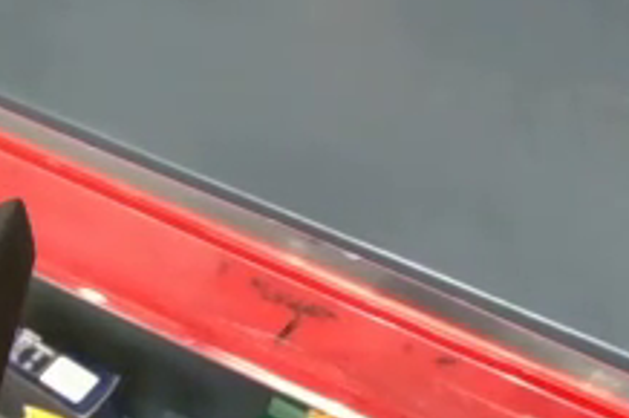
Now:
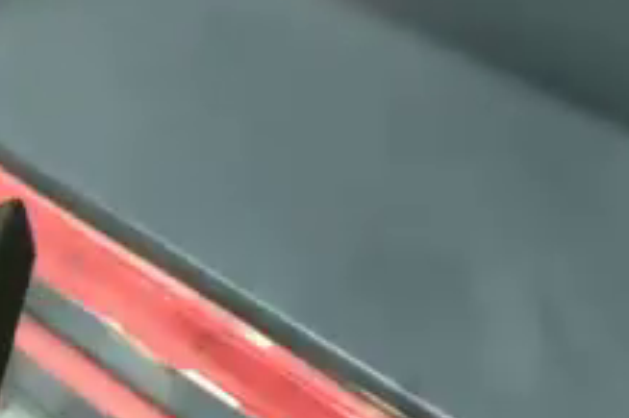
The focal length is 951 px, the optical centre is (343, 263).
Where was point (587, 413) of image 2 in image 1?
out of view
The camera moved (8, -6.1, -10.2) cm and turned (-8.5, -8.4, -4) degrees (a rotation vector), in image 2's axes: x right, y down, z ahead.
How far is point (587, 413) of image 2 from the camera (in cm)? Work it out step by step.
In image 1: out of view, so can't triangulate
Depth by eye ≈ 31.9 cm
